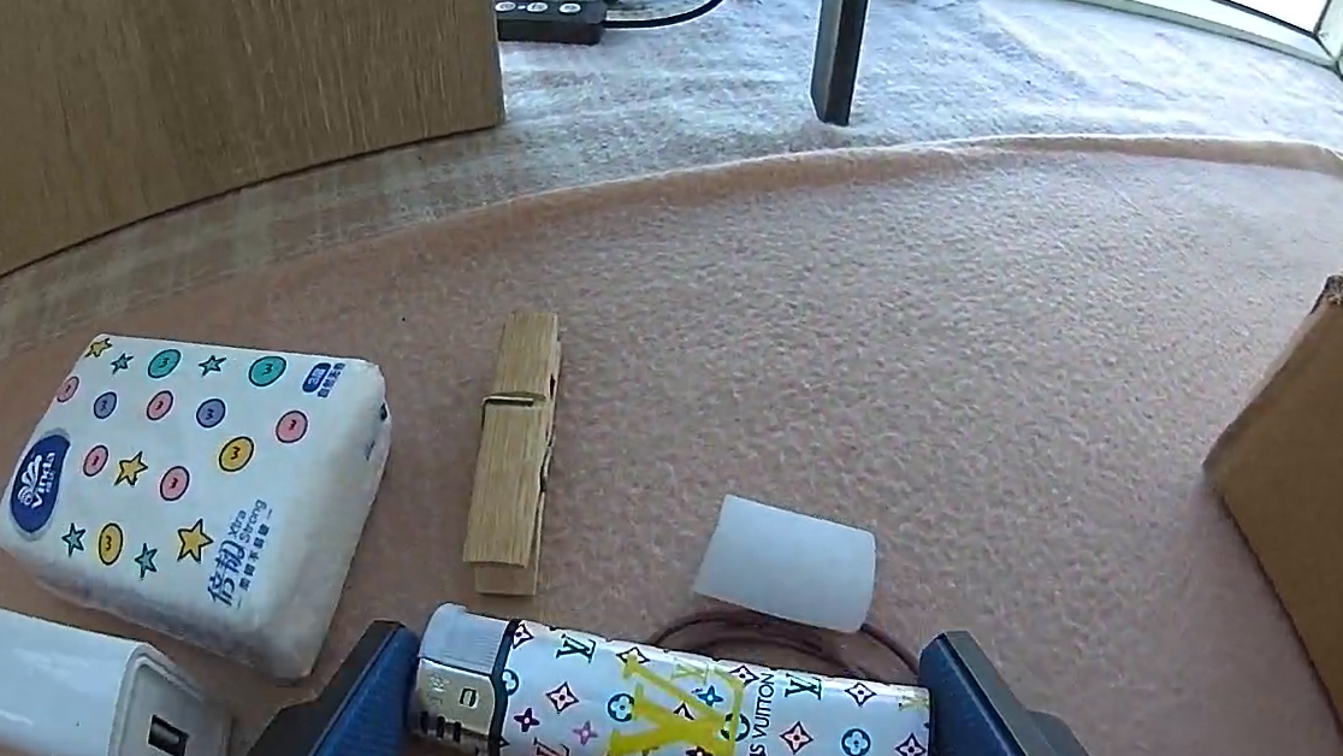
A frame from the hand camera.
The longest side of the small white cylinder at pixel 778,562 is approximately 2.9 centimetres.
Of the white charger at pixel 102,709 and the wooden clothespin, the camera is farther from the wooden clothespin.
The actual distance between the white charger at pixel 102,709 and the wooden clothespin at pixel 518,415 is close to 9.1 centimetres.
